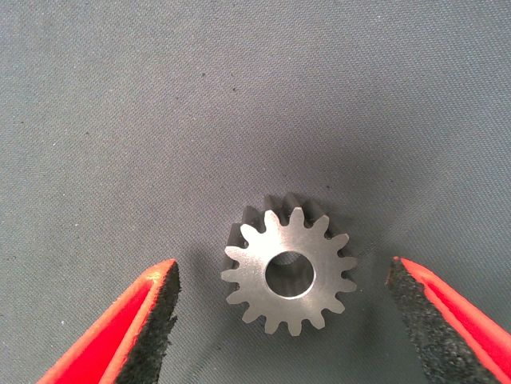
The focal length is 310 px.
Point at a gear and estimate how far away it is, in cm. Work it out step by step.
Location: (281, 290)
Edge pixels: (230, 237), (338, 291)
Size in pixels = √((338 - 230)² + (291 - 237)²) = 121 px
True size ≈ 3.8 cm
Distance = focal length · true size / size in pixels = 310 · 3.8 / 121 = 9.7 cm
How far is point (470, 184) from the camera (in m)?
0.114
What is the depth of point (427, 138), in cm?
11.1
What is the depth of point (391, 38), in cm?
10.6
